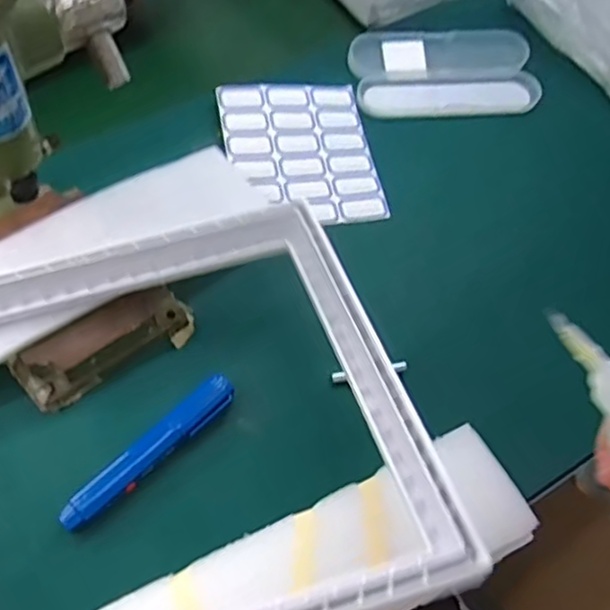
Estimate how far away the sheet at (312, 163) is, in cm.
57.0
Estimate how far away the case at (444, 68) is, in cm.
61.8
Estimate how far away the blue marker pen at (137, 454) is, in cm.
44.8
